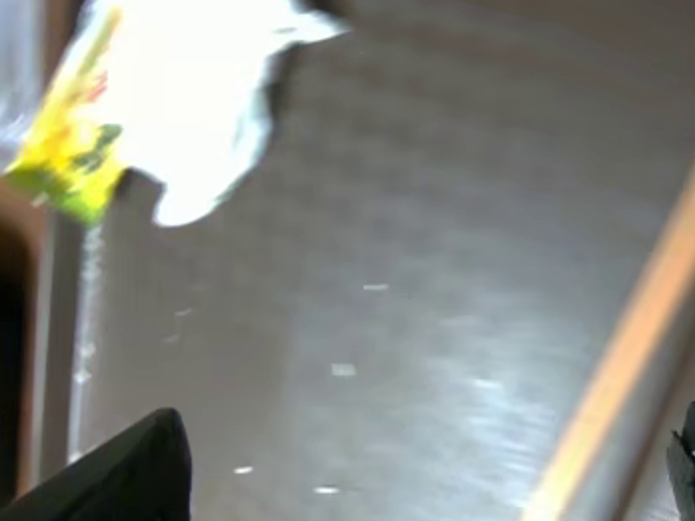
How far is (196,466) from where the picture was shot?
0.338 meters

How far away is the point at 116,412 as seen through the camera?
0.364 m

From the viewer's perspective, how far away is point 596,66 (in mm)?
192

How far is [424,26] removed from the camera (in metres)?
0.221

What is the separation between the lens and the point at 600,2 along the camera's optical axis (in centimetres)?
18.7

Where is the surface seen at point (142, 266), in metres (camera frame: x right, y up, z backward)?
(-0.098, -0.002, -0.328)

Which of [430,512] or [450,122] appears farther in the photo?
[430,512]

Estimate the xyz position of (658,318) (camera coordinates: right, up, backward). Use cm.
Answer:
(9.9, -1.9, -19.7)

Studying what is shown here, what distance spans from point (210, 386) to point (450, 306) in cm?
13.6

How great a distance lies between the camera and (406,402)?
258 mm

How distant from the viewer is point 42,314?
37.2cm

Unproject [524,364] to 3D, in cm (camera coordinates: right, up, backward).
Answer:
(6.3, -3.7, -22.6)

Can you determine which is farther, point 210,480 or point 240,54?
point 210,480

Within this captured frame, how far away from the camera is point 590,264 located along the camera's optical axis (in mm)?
206

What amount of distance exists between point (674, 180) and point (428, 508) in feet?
0.524

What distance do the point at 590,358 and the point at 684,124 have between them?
0.082 metres

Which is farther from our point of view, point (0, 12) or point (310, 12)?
point (0, 12)

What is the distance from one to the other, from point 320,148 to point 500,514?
15.6 centimetres

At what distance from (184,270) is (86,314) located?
0.081 meters

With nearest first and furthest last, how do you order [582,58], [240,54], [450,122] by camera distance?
[582,58]
[450,122]
[240,54]

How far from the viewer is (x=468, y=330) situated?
23.6 cm

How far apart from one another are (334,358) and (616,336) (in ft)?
0.380

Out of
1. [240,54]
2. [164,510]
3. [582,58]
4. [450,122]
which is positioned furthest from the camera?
[240,54]
